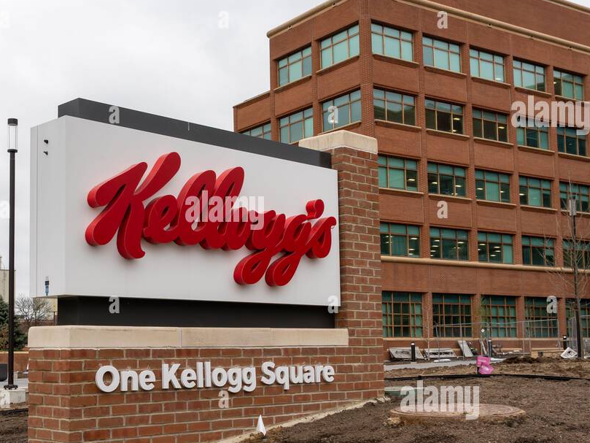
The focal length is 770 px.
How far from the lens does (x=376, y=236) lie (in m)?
13.0

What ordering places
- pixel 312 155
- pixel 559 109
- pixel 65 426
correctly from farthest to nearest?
pixel 559 109, pixel 312 155, pixel 65 426

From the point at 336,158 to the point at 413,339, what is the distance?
3031 cm

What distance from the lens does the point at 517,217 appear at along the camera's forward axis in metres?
48.1

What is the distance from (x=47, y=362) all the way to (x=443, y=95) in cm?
3896

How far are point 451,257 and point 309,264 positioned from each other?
34.0m

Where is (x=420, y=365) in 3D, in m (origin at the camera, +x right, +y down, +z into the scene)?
(5.32, 6.14, 33.46)

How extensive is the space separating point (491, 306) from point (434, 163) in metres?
9.14

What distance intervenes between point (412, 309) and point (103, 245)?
34.6 meters

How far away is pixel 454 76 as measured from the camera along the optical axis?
149 ft

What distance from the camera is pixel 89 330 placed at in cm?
858

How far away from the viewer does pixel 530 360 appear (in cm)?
2258

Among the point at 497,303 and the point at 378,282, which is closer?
the point at 378,282

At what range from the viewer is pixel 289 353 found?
11.1 meters

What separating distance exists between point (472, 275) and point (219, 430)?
122 ft

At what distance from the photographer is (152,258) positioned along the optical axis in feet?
31.6

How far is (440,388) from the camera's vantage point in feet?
46.1

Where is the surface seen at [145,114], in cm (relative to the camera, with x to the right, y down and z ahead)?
(-191, -137, 981)

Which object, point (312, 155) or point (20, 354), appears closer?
point (312, 155)

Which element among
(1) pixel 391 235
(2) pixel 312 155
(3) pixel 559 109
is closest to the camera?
(2) pixel 312 155

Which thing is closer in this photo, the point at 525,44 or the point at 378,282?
the point at 378,282

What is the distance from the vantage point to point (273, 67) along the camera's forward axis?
1895 inches

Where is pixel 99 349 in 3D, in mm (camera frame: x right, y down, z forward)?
(-2233, 1468, 8660)
